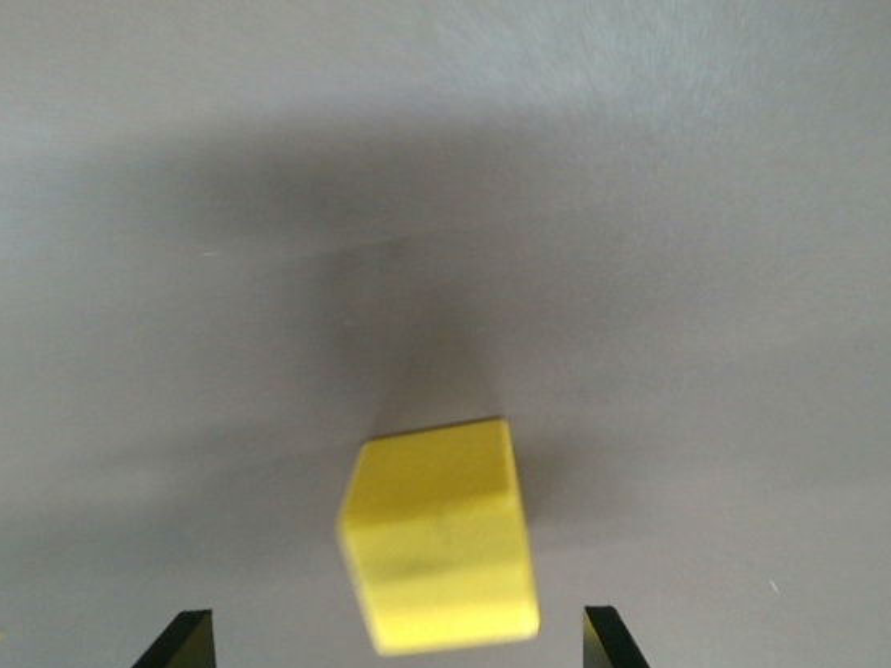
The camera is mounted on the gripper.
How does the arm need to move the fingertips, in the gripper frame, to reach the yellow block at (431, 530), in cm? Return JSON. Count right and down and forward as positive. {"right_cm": 0.8, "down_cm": -2.2, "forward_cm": 0.6}
